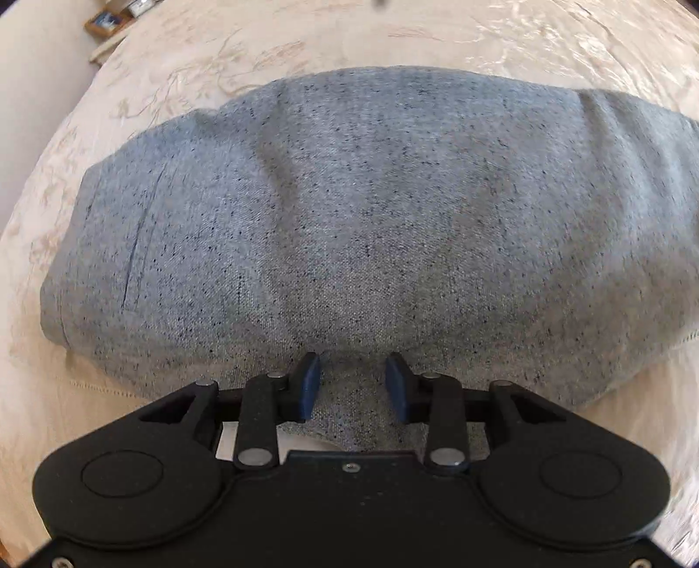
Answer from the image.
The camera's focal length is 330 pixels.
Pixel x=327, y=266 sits 5.6 in from the camera.
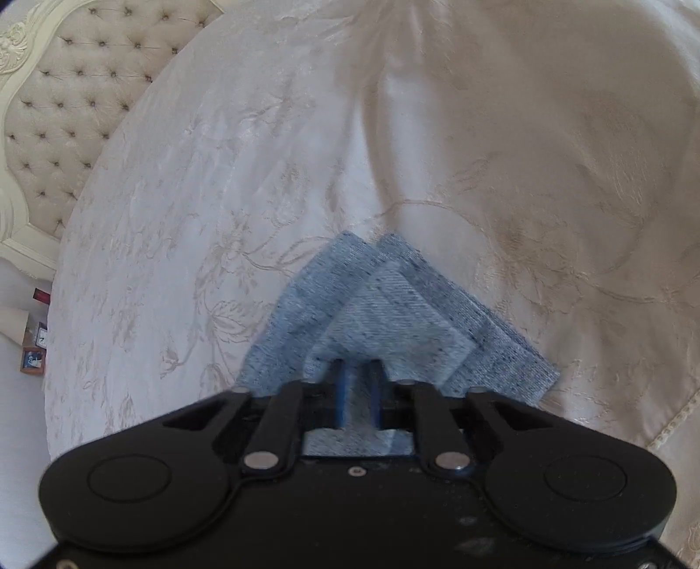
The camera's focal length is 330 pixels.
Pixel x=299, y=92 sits 12.9 in from the camera.
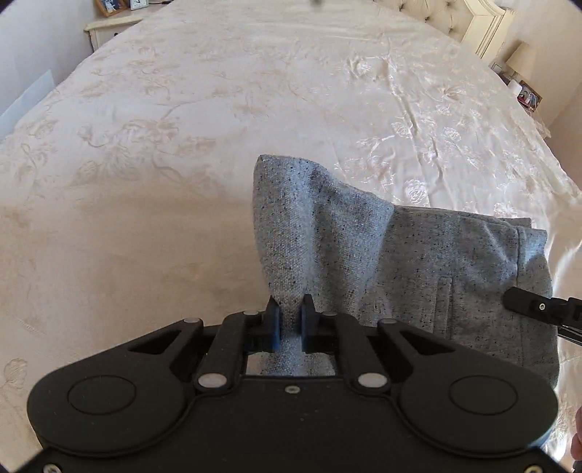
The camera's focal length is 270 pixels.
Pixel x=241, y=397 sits 2.2 in from the camera.
